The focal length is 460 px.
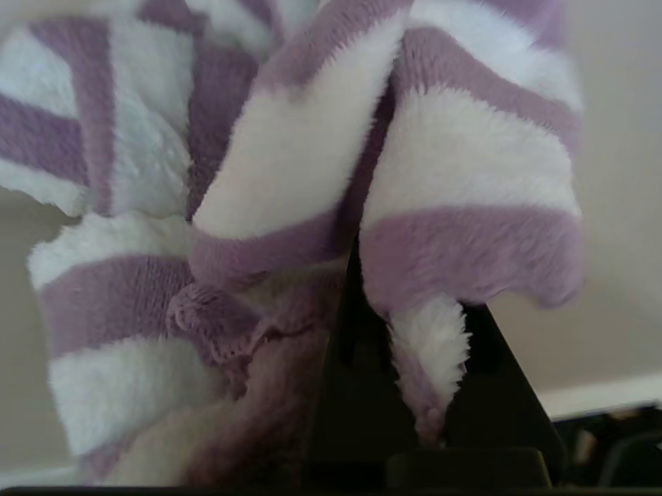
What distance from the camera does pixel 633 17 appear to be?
0.178 m

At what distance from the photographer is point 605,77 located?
0.628 feet

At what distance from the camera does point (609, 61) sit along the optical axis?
18.8 centimetres

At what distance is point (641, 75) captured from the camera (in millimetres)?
185
